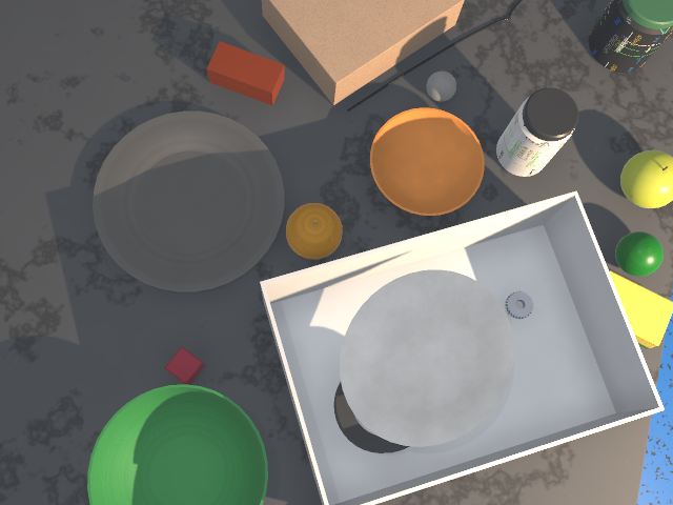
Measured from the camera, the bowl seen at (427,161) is 103.0 centimeters away.
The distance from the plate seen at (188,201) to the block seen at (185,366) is 21.6 centimeters.
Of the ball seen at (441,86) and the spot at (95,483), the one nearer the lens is the spot at (95,483).
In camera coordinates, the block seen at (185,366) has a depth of 91.7 centimeters.
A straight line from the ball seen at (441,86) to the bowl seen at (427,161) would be 9.8 centimeters long.
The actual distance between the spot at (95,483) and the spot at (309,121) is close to 52.0 centimeters.
